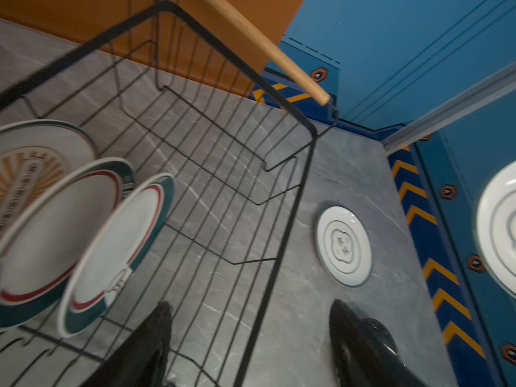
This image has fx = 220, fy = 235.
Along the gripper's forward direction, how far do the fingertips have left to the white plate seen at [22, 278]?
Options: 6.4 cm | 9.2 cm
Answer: 9.2 cm
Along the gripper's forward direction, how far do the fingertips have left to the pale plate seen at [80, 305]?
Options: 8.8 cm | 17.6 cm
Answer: 8.8 cm
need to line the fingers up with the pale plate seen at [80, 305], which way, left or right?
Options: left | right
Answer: left
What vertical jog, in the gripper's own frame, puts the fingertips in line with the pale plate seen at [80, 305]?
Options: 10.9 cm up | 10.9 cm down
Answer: 10.9 cm down
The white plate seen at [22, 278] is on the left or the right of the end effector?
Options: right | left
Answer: left
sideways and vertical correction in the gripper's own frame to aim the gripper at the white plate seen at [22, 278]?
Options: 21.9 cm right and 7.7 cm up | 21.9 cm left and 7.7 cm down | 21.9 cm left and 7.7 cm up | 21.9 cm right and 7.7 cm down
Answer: 21.9 cm left and 7.7 cm down
